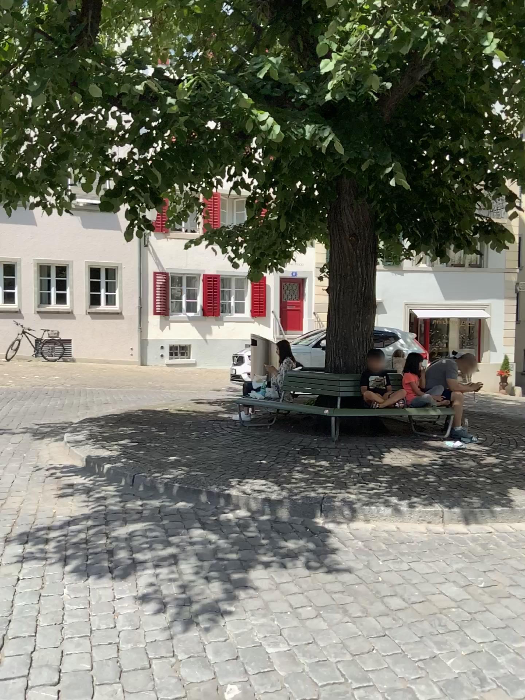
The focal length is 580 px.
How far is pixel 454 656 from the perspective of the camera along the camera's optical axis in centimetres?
253

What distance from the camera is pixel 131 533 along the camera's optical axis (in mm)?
3818

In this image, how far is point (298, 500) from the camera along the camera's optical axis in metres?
4.48

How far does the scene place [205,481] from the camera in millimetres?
4918

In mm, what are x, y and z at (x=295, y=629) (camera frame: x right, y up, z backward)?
(147, -1305, -2711)

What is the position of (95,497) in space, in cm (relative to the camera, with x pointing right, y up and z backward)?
(-130, -116, -452)

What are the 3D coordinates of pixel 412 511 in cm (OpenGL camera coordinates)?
(108, -118, -423)

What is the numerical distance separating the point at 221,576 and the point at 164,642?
26.4 inches

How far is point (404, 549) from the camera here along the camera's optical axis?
11.8ft

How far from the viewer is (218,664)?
2.43 m

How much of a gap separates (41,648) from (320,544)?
1.76m

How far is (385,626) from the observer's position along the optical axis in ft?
9.00

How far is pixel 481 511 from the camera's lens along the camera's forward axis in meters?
4.15

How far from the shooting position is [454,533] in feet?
12.5
